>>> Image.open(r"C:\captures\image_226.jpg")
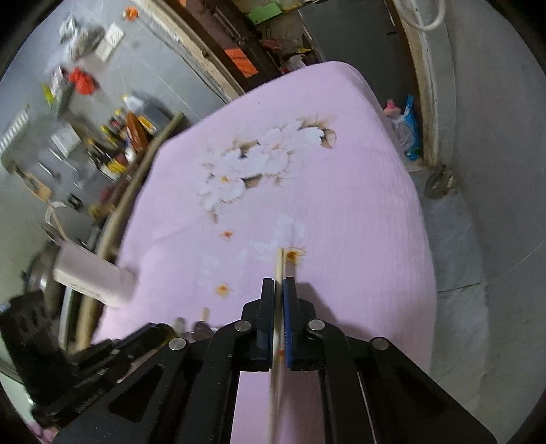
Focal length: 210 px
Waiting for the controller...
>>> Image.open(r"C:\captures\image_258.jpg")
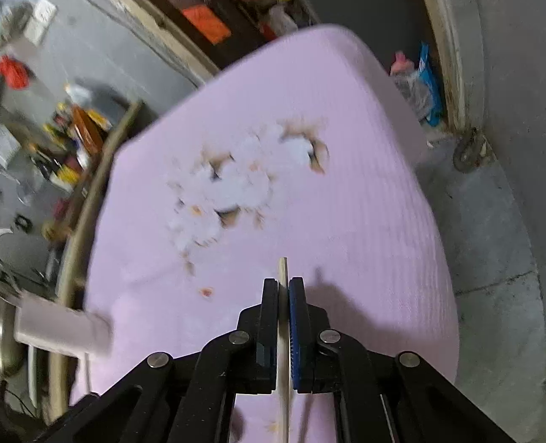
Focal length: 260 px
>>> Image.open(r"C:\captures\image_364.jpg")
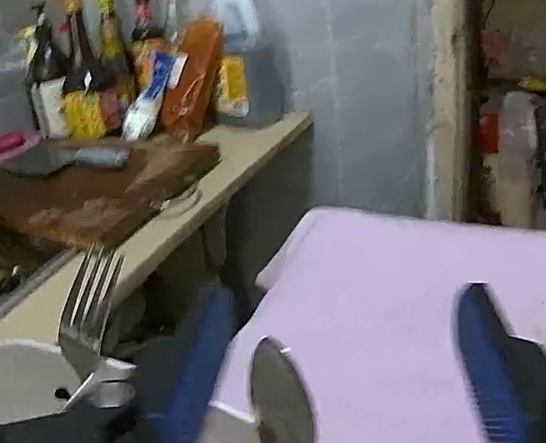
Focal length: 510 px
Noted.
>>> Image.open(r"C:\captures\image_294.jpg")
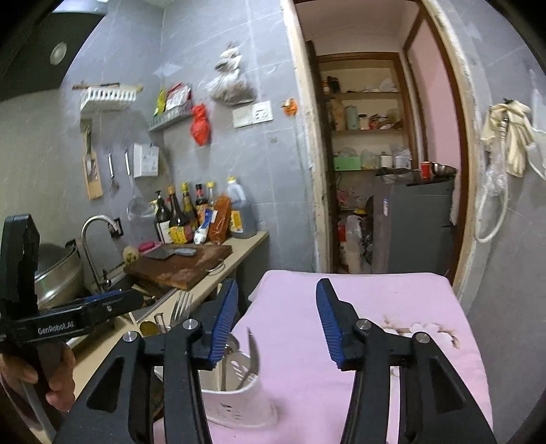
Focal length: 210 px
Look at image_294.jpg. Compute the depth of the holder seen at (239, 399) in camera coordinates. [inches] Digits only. 6.0
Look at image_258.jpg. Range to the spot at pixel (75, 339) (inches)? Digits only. 8.2
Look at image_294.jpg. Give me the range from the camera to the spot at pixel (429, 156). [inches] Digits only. 53.3
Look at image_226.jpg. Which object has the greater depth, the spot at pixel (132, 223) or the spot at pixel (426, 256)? spot at pixel (132, 223)
